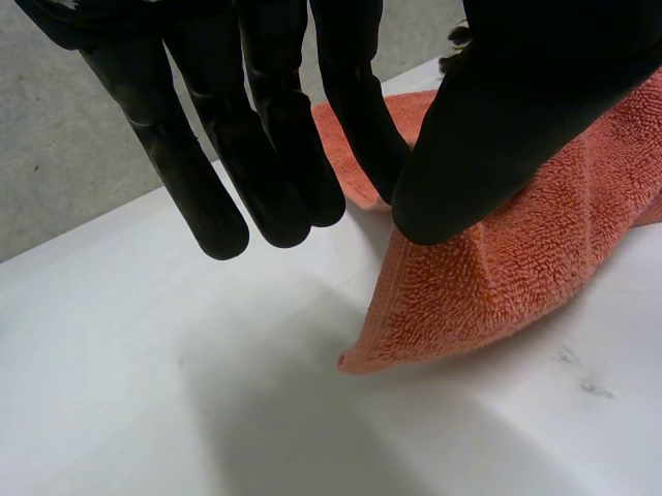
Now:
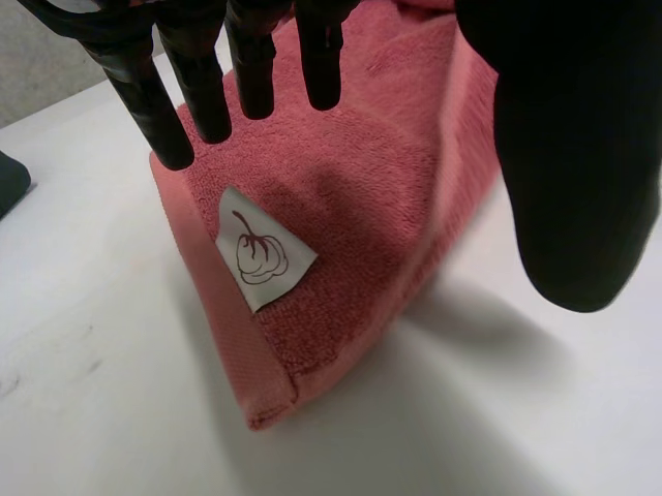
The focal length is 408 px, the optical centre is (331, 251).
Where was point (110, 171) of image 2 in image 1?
[61, 334]
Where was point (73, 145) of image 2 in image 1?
[37, 298]
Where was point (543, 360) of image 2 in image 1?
out of view
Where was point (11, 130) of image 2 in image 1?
out of view
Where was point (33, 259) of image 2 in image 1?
out of view
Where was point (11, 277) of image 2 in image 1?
out of view
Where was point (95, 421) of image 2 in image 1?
out of view
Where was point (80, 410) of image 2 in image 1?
out of view
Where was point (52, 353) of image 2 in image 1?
out of view
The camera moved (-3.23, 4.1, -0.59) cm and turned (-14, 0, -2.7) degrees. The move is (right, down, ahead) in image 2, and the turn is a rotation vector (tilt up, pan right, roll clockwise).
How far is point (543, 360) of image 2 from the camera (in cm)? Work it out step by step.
Same point in image 1: out of view, so can't triangulate
Depth by eye ≈ 12.5 cm
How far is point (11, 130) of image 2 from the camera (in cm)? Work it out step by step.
Same point in image 1: out of view, so can't triangulate
Depth by eye ≈ 54.1 cm
